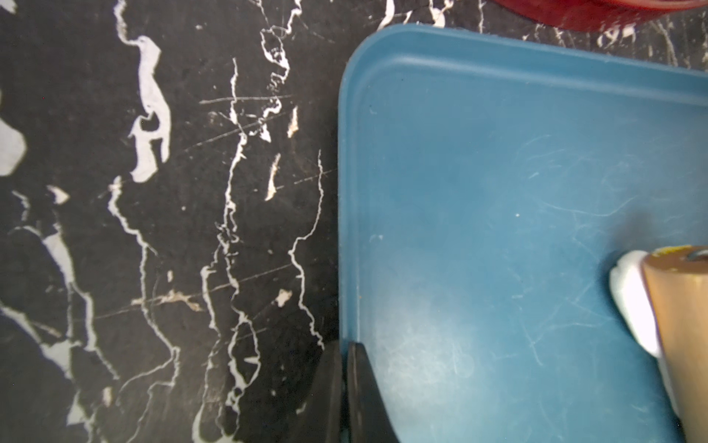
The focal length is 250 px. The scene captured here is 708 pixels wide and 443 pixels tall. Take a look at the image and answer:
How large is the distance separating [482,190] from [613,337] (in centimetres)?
9.4

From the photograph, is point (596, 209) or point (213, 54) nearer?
point (213, 54)

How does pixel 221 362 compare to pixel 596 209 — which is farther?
pixel 596 209

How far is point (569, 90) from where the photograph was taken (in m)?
0.128

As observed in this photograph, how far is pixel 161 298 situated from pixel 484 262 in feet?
0.438

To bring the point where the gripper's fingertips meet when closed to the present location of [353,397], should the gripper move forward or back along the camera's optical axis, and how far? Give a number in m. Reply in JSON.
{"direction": "back", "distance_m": 0.027}

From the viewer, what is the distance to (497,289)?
112 mm

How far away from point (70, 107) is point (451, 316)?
16.6 centimetres

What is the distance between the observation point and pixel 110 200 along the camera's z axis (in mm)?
90

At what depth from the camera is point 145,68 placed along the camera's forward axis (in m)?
0.095

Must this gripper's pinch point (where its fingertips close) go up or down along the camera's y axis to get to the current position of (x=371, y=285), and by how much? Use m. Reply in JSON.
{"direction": "up", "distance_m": 0.023}

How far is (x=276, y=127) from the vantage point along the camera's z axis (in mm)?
103

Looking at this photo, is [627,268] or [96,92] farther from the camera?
[627,268]

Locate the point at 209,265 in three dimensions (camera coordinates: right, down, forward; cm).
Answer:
(-5.3, 1.8, 9.5)

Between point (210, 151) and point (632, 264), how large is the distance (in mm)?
197

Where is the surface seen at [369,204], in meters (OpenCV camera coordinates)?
(0.010, -0.005, 0.106)

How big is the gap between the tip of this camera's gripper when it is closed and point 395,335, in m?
0.022

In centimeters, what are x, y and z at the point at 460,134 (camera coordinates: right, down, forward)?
(5.4, -3.6, 11.6)

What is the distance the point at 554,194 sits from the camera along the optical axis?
4.80 inches

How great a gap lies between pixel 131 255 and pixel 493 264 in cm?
14.8

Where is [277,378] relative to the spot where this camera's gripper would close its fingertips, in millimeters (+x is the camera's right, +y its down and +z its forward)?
(-27, 10, 3)

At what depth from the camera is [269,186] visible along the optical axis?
0.101 meters

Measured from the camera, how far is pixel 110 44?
93 mm

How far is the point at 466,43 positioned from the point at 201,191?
127 mm

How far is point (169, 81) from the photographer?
9.6cm
